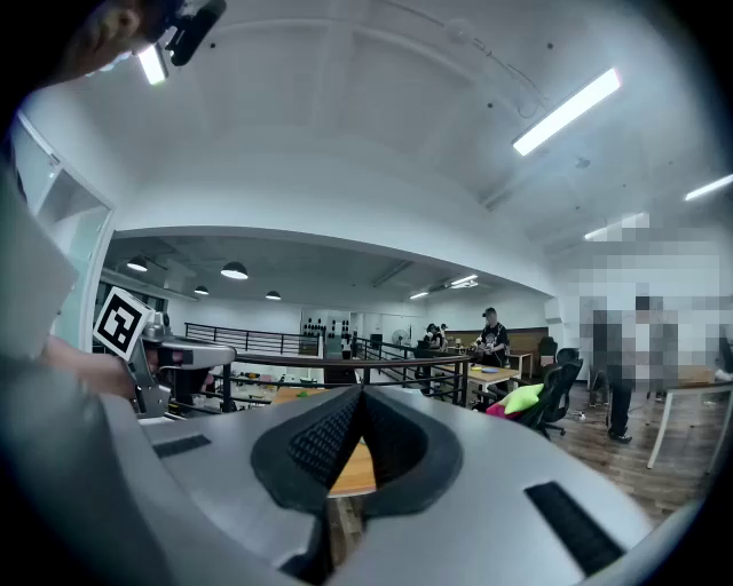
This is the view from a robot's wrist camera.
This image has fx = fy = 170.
Operator: Taking depth into account, what's the distance between the surface at [386, 234] and the surface at [409, 314] in m? Round it. Number only.
Robot: 5.5
Operator: So how far is the surface at [425, 164] from the surface at [449, 234] in m? Round it. Number only.
Robot: 1.1
Operator: how far apart the surface at [521, 341] and the surface at [261, 338]
Give it in m. Round it. Number only.
Robot: 8.3
Operator: Along the viewing direction, how far away is the surface at [425, 164] in m? Round it. Number only.
Robot: 2.0
Operator: distance from camera to the surface at [261, 338] in m? Round it. Number only.
Robot: 5.8
Operator: The surface at [409, 314]: less than 3 meters from camera?
Robot: no
Operator: What depth does the camera see the surface at [521, 341] at in m? Round it. Number only.
Robot: 3.7
Operator: closest to cam between the surface at [386, 234] and the surface at [449, 234]?
Robot: surface at [386, 234]
